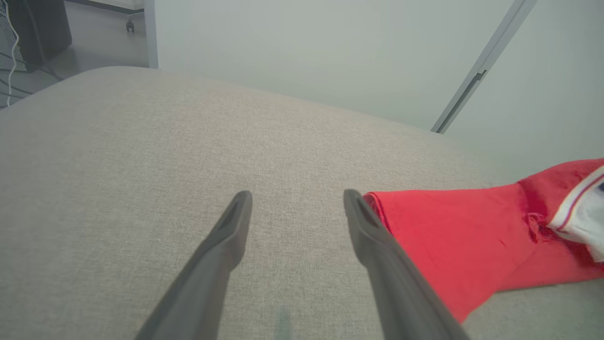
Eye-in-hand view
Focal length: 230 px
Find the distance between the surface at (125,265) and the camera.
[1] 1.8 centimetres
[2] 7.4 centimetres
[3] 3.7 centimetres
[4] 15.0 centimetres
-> 4
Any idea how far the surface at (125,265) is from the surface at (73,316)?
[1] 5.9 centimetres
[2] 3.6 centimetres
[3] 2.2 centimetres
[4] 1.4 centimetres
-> 2
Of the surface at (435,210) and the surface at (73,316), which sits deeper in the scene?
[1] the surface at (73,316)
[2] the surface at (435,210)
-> 2
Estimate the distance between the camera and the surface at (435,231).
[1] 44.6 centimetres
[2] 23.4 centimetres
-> 2
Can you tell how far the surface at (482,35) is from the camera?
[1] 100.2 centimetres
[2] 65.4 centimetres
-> 2
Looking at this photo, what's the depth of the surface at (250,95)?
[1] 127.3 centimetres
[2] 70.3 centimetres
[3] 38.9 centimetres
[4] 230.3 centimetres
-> 3
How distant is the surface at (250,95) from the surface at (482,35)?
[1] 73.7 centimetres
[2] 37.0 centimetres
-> 1
